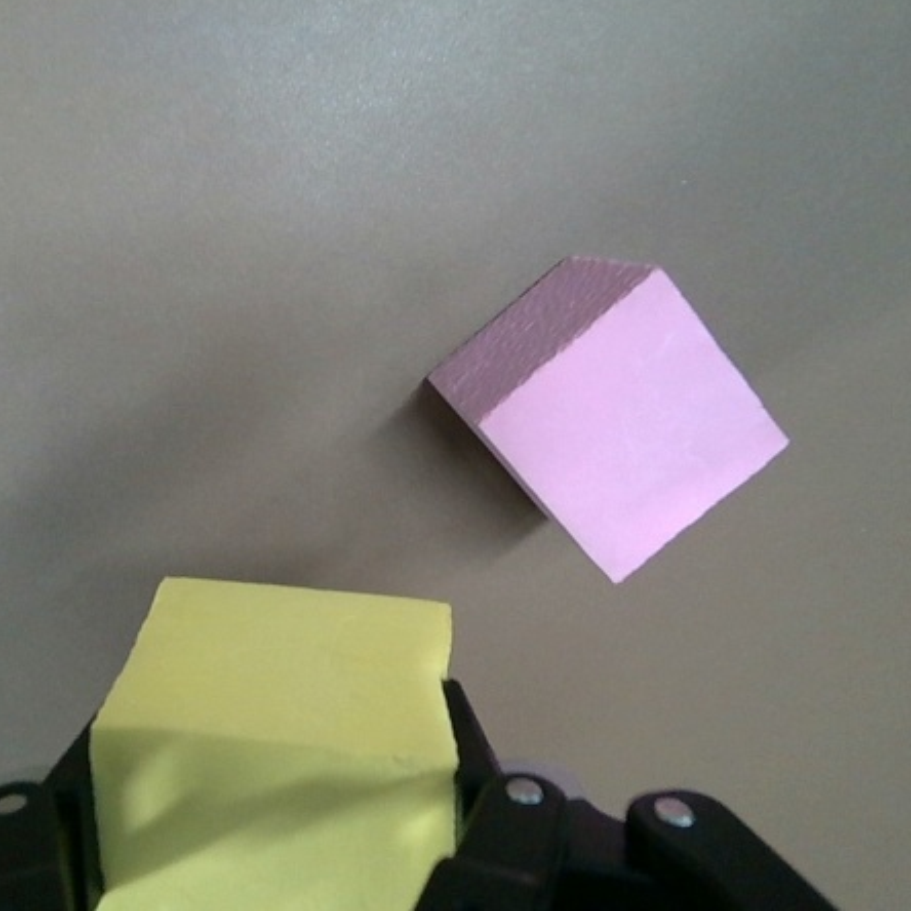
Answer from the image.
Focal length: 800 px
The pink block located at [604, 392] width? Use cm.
5.9 cm.

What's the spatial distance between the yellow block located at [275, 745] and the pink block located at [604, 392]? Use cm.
12.2 cm.

